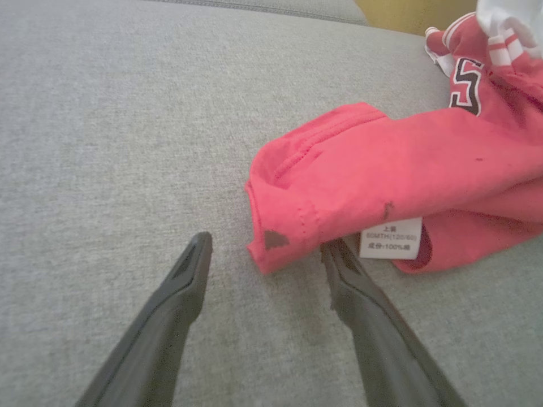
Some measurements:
Is it pixel [205, 204] or pixel [473, 30] that's farther from the camera?
Pixel [473, 30]
the garment near [412, 164] or pixel [535, 76] nearer to camera
The garment near [412, 164]
Guess how far pixel [128, 90] is from the lens.
6.4 inches
